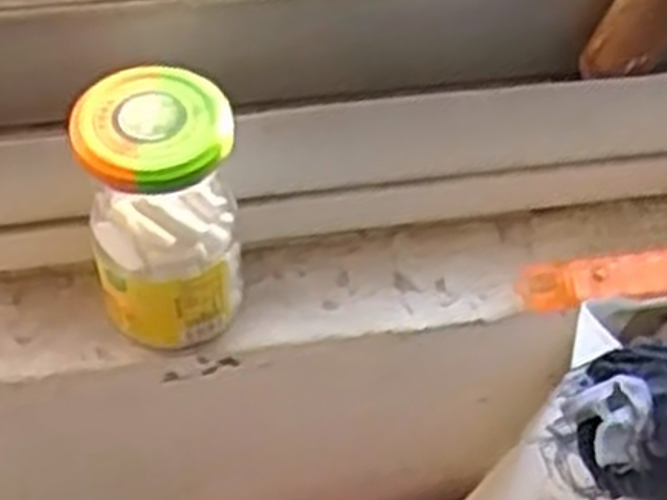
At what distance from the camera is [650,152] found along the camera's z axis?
0.56 meters

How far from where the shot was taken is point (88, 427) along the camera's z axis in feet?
1.84

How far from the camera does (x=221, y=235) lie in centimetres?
48.0

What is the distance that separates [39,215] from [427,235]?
7.19 inches

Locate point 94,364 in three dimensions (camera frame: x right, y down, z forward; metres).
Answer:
(-0.107, 0.051, 0.526)

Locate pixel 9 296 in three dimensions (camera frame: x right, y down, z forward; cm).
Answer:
(-15.0, 2.2, 54.8)

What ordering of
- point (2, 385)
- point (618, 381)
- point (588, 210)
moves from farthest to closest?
point (588, 210), point (2, 385), point (618, 381)

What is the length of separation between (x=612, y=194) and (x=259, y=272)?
0.592ft

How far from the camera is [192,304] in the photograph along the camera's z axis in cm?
48.5

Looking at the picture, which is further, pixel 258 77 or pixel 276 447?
pixel 276 447

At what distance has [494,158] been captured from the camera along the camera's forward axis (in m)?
0.55

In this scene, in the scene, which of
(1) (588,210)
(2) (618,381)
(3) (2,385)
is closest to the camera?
(2) (618,381)

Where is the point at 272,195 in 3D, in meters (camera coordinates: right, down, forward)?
(-0.028, -0.025, 0.537)

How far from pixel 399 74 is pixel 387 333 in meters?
0.12

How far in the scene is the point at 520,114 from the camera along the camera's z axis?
532 mm

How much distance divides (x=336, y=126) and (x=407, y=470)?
0.755 ft

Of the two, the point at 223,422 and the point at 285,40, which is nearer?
the point at 285,40

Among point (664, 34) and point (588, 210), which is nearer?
point (664, 34)

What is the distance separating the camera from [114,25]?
0.50 meters

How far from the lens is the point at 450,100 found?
0.52 m

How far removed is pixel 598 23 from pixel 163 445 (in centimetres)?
29.6

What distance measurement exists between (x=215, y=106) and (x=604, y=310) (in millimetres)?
206

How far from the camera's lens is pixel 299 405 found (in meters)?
0.58
